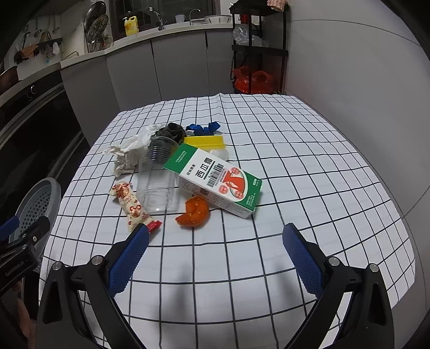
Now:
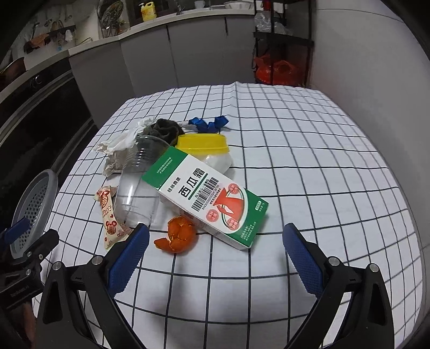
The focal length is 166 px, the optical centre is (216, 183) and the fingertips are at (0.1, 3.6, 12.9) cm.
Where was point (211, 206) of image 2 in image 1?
[221, 183]
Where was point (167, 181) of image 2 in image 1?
[185, 167]
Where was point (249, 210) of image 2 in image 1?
[249, 184]
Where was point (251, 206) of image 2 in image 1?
[250, 182]
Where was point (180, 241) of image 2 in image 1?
[198, 214]
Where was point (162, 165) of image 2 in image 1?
[179, 156]
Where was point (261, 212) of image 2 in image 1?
[258, 187]
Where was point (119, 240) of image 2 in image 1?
[143, 221]
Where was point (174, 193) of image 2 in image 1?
[192, 175]
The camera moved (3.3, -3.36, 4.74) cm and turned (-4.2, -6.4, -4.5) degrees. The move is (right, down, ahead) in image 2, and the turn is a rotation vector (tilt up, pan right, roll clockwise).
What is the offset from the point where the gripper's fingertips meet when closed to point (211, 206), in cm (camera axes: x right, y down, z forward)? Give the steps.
In image 1: (221, 183)
Lens distortion: small
Corrected for the turn = (221, 183) rotated by (4.2, 6.4, 4.5) degrees = (240, 172)
Parallax in y = 172 − 206 = -34 px
Pixels from centre = 172 − 183 = -11 px
Depth = (focal length × move down − pixels from centre × move ahead) / parallax = (166 × (-3.36) − (-11) × 4.74) / (-34) = (-557.76 − (-52.14)) / (-34) = -505.62 / (-34) = 14.9 cm
Right of the camera = (x − centre x) × depth / focal length = (211 − 216) × 14.9 / 166 = -0.4 cm
Down from the camera = (y − centre y) × depth / focal length = (206 − 183) × 14.9 / 166 = 2.1 cm
Offset = (right, down, depth) − fingertips = (-0.4, 2.1, 14.9) − (0.1, 3.6, 12.9) = (-0.5, -1.5, 2.0) cm
Would the fingertips close on that exact spot? no
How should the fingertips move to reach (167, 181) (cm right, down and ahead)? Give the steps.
In image 1: (185, 167)
Lens distortion: small
Corrected for the turn = (185, 167) rotated by (4.2, 6.4, 4.5) degrees = (205, 153)
Parallax in x = 205 − 167 = 38 px
Pixels from centre = 205 − 216 = -11 px
Depth = (focal length × move right − pixels from centre × move ahead) / parallax = (166 × 3.3 − (-11) × 4.74) / 38 = (547.8 − (-52.14)) / 38 = 599.94 / 38 = 15.8 cm
Right of the camera = (x − centre x) × depth / focal length = (167 − 216) × 15.8 / 166 = -4.7 cm
Down from the camera = (y − centre y) × depth / focal length = (181 − 183) × 15.8 / 166 = -0.2 cm
Offset = (right, down, depth) − fingertips = (-4.7, -0.2, 15.8) − (0.1, 3.6, 12.9) = (-4.8, -3.8, 2.9) cm
Would the fingertips close on that exact spot? no
